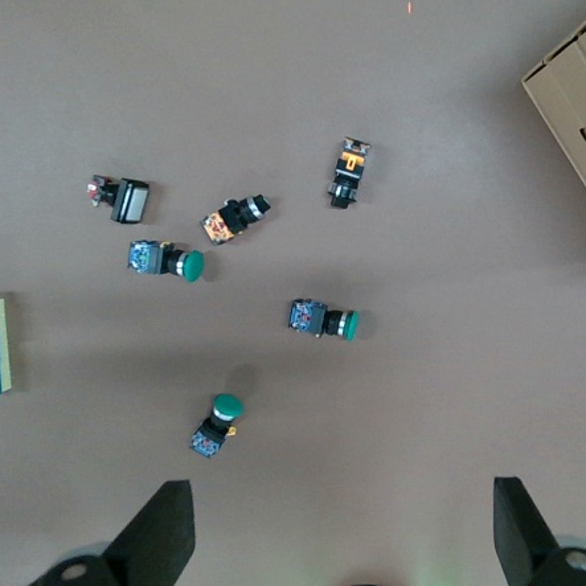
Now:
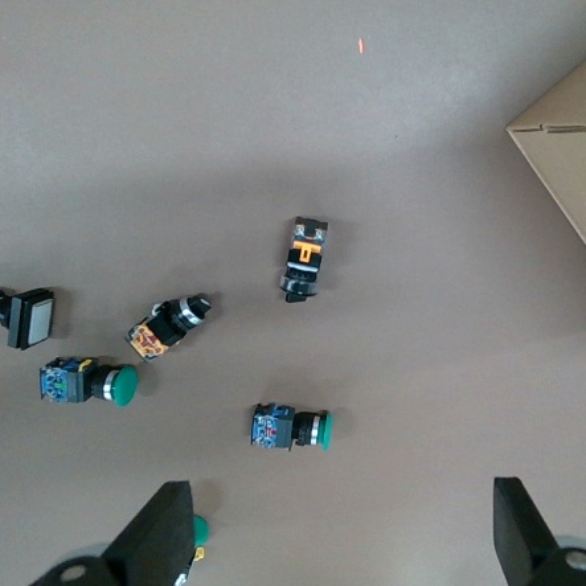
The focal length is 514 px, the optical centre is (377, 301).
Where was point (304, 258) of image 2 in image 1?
[350, 167]
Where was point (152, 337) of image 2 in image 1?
[222, 224]
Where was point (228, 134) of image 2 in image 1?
[301, 68]
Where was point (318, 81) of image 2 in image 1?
[374, 32]
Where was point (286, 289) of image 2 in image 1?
[332, 193]
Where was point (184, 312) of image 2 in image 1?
[250, 206]
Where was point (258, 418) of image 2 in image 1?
[297, 305]
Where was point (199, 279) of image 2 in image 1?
[263, 184]
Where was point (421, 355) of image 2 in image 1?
[438, 268]
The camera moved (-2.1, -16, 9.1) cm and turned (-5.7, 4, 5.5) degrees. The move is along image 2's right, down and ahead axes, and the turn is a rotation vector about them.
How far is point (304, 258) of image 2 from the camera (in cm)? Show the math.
Same point in image 1: (350, 167)
Lens distortion: small
Without the rotation = (350, 167) rotated by (5.7, -4, -5.5) degrees = (297, 115)
Shift in y = 115 - 258 = -143 px
Pixels from centre = 115 - 301 = -186 px
Depth = (focal length * move down - pixels from centre * move ahead) / shift = (514 * (-16) - (-186) * 9.1) / (-143) = (-8224 - (-1692.6)) / (-143) = -6531.4 / (-143) = 45.7 cm
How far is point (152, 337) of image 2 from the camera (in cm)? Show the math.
Same point in image 1: (222, 224)
Lens distortion: small
Without the rotation = (222, 224) rotated by (5.7, -4, -5.5) degrees = (169, 186)
Shift in y = 186 - 337 = -151 px
Pixels from centre = 186 - 301 = -115 px
Depth = (focal length * move down - pixels from centre * move ahead) / shift = (514 * (-16) - (-115) * 9.1) / (-151) = (-8224 - (-1046.5)) / (-151) = -7177.5 / (-151) = 47.5 cm
